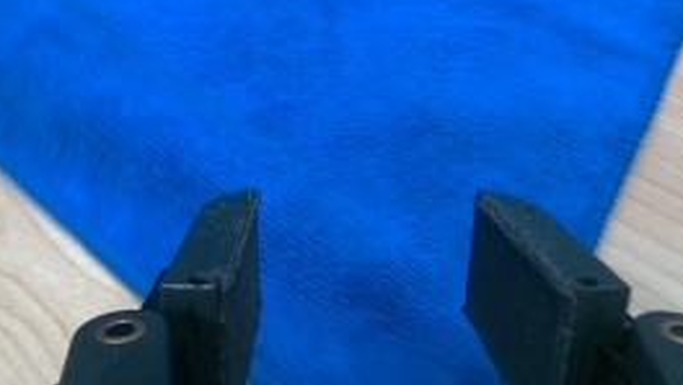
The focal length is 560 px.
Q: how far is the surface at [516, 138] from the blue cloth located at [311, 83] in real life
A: 6.2 cm
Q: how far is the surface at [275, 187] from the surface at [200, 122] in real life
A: 3.5 cm
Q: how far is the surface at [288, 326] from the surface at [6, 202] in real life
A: 9.3 cm
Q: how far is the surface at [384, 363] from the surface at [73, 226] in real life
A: 9.3 cm
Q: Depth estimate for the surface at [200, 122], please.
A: 16.4 cm
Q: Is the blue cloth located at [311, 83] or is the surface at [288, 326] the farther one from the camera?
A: the blue cloth located at [311, 83]
